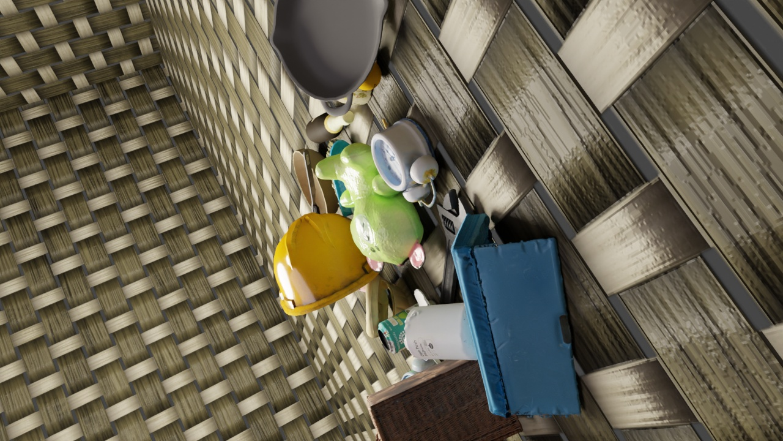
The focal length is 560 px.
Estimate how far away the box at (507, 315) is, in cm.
64.0
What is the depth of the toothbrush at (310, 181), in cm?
107.9
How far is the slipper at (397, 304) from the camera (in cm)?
103.4
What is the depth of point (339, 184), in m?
0.926
